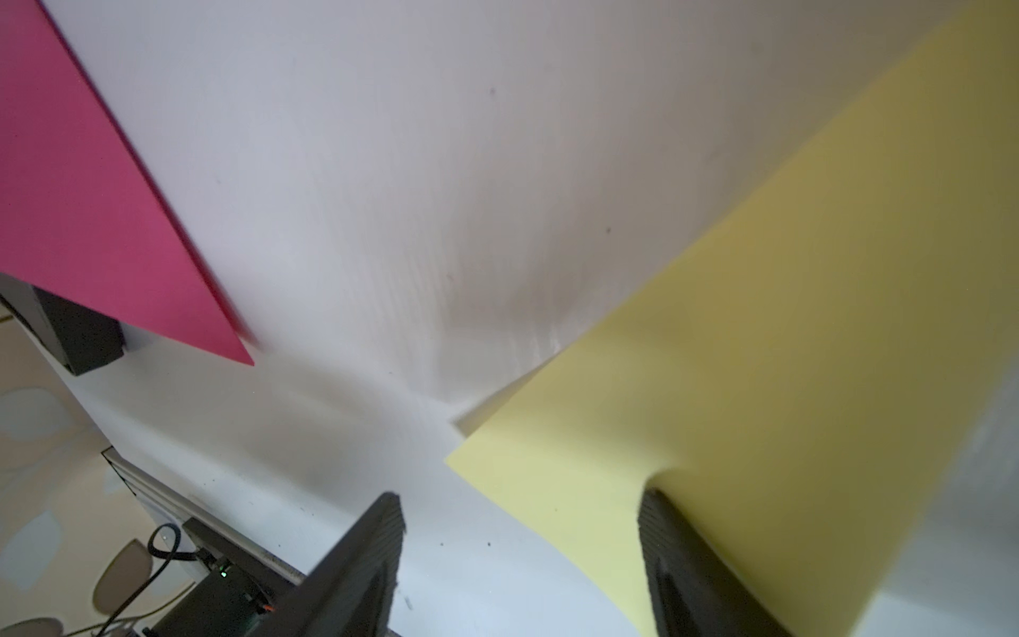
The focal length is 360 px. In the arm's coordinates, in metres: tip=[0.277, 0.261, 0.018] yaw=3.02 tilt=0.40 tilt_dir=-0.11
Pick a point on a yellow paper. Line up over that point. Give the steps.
Yellow paper: pixel (771, 331)
Where the gripper would land: (538, 469)
Error right in the image: about 0.045 m
Error up in the image: about 0.056 m
Image right, in the arm's axes = (cos(yaw), sin(yaw)) = (cos(3.02), sin(3.02)) = (-0.993, 0.121)
Image up, in the arm's axes = (-sin(yaw), cos(yaw)) = (-0.121, -0.993)
Move = error right * image right + error up * image up = 0.045 * (-0.993, 0.121) + 0.056 * (-0.121, -0.993) = (-0.051, -0.050) m
Target = tip + move = (0.277, 0.261) + (-0.051, -0.050) = (0.226, 0.211) m
Length of the move = sqrt((-0.051)^2 + (-0.050)^2) = 0.071 m
Already lined up (within 0.02 m)? 0.071 >= 0.02, so no
